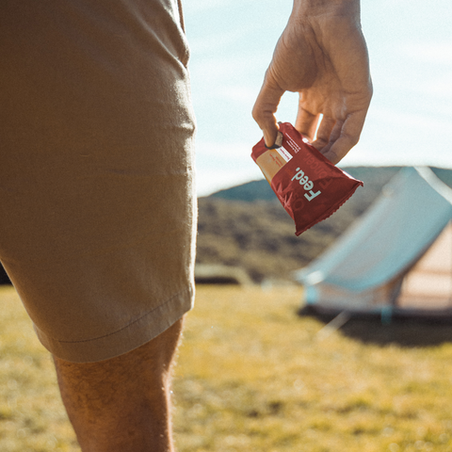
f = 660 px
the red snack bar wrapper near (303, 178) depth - 61 cm
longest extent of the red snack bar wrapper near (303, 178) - 10 cm
